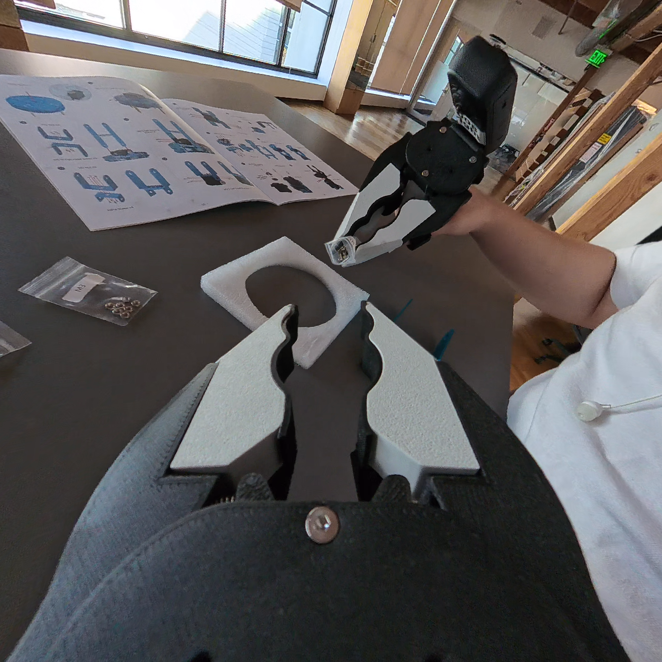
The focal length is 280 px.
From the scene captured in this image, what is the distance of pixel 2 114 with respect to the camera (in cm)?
27.9

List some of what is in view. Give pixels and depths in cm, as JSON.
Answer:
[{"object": "white short-sleeved shirt", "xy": [587, 448], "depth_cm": 19.8}]

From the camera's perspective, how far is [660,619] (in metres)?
0.138

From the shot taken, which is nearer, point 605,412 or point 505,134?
point 605,412

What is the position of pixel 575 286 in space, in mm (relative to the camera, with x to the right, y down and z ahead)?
(304, -56, 346)

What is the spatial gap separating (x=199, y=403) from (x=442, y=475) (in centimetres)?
6.6

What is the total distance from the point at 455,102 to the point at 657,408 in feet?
0.851

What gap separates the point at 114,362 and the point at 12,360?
0.154 ft

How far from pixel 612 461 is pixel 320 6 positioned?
6.698m

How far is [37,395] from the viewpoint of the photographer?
0.493ft

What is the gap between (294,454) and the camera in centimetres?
17.8

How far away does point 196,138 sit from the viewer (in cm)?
37.4

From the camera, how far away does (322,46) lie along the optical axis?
4947 millimetres

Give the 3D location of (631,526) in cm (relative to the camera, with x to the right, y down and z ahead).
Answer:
(17.4, 11.3, 16.1)

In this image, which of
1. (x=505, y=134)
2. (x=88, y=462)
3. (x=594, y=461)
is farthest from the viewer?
(x=505, y=134)

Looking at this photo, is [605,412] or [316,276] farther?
[316,276]

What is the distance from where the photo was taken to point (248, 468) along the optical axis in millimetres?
66

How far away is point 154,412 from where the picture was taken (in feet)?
0.545
